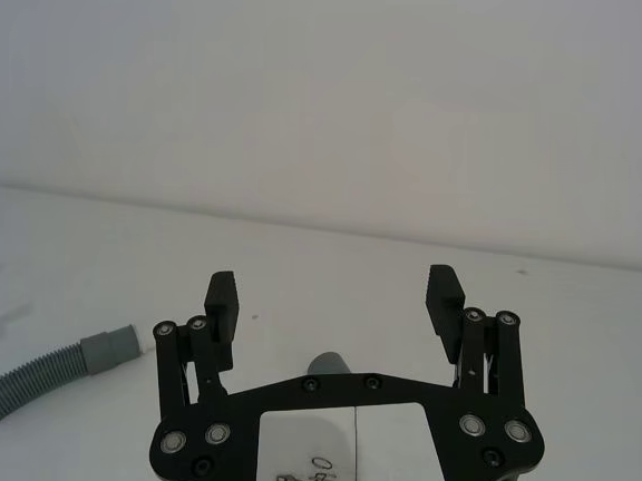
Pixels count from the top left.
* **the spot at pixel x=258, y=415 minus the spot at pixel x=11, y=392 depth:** -6.4 inches
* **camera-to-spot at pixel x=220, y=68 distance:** 16.0 inches
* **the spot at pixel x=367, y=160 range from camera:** 17.0 inches
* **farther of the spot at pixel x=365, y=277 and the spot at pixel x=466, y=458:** the spot at pixel x=365, y=277
